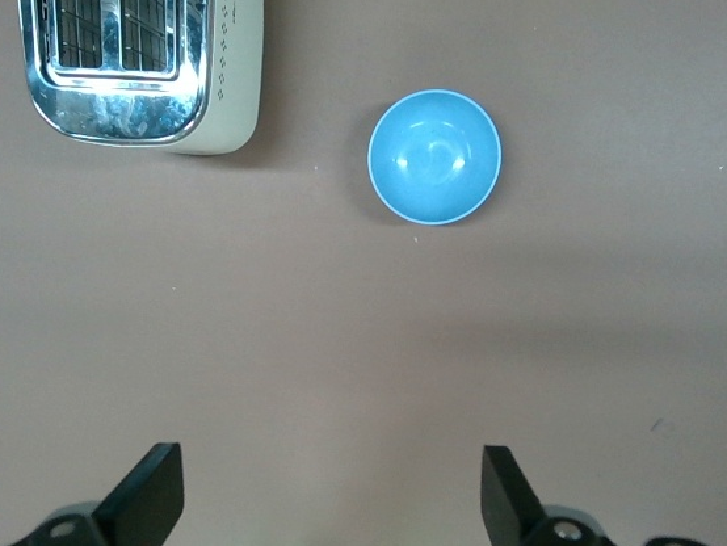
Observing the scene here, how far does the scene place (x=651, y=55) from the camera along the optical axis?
54.3cm

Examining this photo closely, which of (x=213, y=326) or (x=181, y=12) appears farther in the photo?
(x=213, y=326)

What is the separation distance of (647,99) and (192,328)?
1.914 feet

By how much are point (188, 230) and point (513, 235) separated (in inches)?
15.00

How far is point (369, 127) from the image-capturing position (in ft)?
1.888

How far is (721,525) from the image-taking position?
628 mm

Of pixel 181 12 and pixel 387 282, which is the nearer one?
pixel 181 12

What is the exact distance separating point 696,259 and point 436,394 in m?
0.336

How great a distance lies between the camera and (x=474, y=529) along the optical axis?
648 mm

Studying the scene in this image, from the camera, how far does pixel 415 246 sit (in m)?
0.594

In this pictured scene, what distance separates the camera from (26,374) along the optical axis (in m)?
0.648

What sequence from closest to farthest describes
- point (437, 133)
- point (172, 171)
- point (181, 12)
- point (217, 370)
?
1. point (181, 12)
2. point (437, 133)
3. point (172, 171)
4. point (217, 370)

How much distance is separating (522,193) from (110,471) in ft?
2.073

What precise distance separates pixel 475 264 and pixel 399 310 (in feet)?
0.341

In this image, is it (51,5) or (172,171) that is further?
(172,171)

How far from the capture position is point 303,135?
580 millimetres

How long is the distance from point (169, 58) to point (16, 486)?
0.618 m

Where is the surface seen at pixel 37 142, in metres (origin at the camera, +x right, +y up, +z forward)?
(-0.384, 0.154, 0.597)

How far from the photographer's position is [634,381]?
603mm

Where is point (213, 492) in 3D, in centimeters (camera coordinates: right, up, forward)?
(-19.8, -29.0, 66.1)

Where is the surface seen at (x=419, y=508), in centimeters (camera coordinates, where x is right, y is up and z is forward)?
(7.2, -30.4, 64.8)

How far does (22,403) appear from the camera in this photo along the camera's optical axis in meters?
0.655

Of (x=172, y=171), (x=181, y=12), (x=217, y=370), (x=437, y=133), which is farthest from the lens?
(x=217, y=370)
